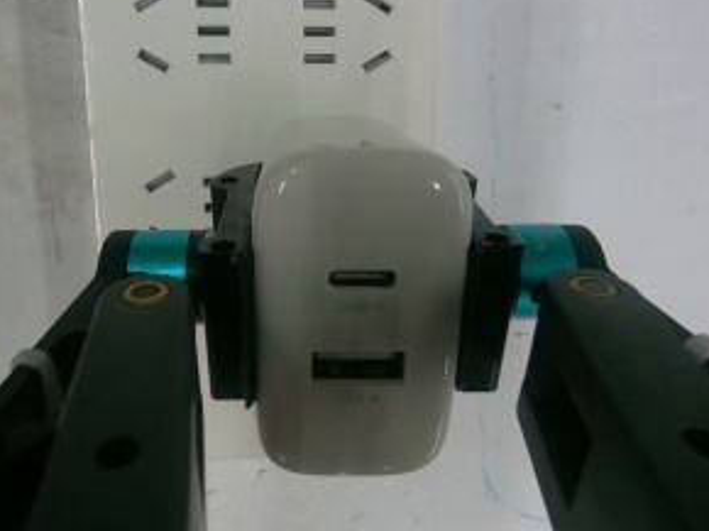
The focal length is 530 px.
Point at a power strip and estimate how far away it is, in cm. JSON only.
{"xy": [248, 35], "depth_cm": 12.6}
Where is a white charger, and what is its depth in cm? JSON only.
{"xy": [363, 201], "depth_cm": 8.1}
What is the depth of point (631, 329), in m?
0.067
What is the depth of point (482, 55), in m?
0.163
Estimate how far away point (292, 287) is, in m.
0.085
